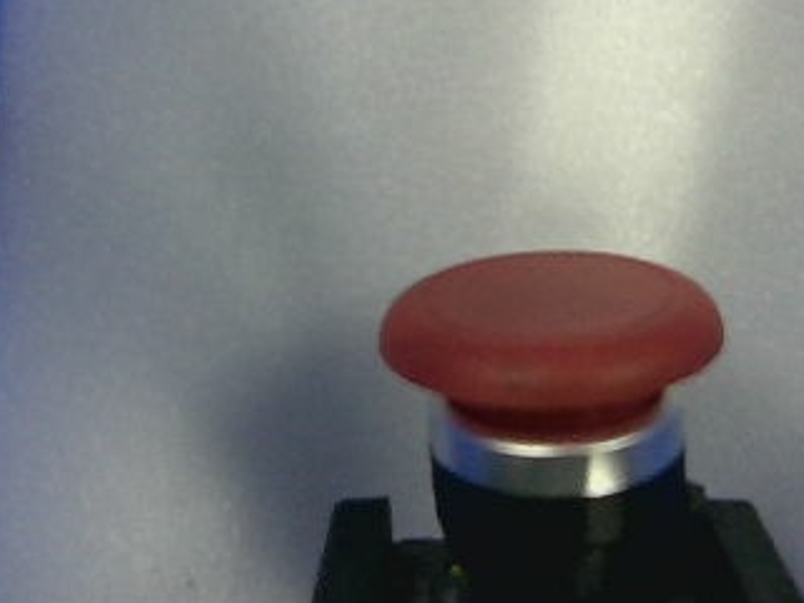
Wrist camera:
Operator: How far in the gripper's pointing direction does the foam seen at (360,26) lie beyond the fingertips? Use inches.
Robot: 0.3 inches
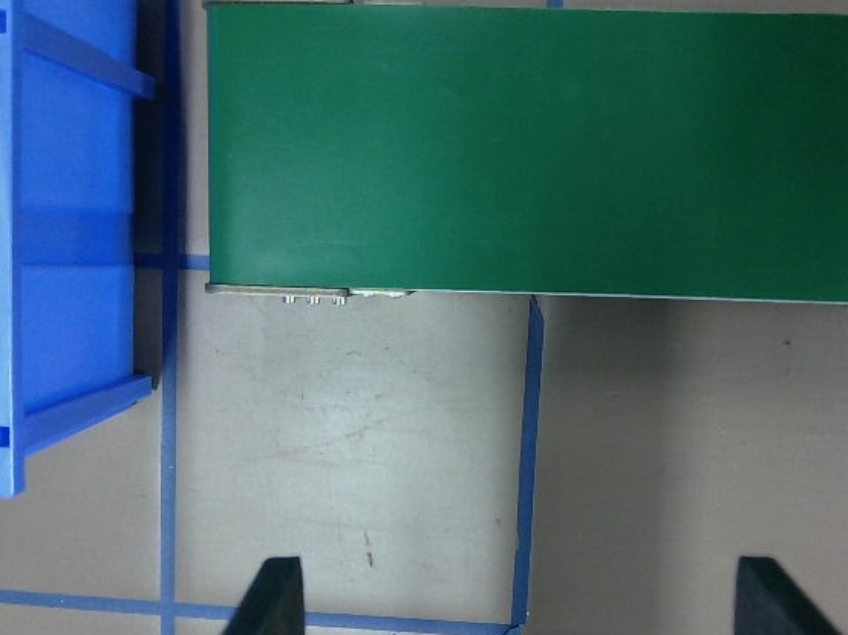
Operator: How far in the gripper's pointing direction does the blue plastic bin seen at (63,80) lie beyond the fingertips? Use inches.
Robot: 8.7 inches
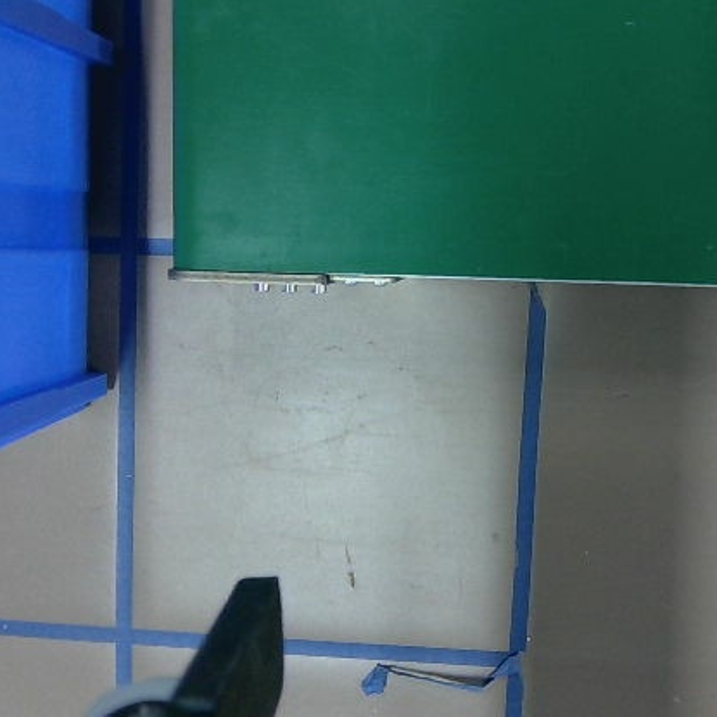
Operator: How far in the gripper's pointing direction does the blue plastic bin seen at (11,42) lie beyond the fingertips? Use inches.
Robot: 8.9 inches
